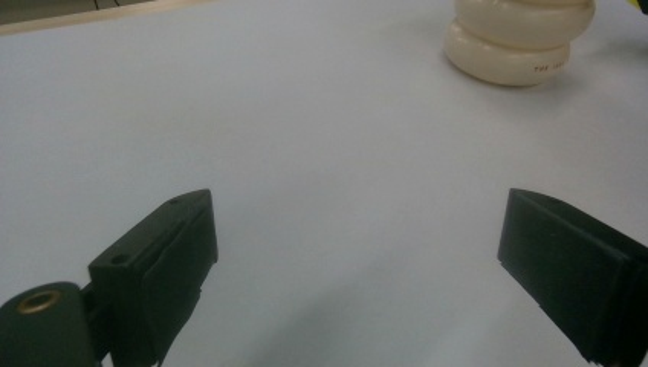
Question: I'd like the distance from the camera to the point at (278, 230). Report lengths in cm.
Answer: roughly 17.2cm

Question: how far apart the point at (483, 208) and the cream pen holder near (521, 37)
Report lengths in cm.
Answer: roughly 14.5cm

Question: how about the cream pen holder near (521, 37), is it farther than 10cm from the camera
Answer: yep

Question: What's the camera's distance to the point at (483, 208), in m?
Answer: roughly 0.187m

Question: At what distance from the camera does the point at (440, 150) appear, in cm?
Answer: roughly 21.9cm

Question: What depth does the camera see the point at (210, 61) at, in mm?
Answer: roughly 286mm

